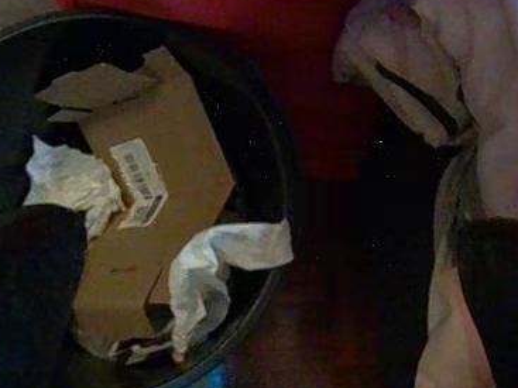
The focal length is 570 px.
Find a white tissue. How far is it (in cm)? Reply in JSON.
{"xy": [68, 177], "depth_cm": 51.1}
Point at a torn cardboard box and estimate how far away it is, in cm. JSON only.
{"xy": [143, 120], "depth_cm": 47.5}
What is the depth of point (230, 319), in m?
0.394
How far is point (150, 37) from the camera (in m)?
0.405
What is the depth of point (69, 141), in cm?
51.4
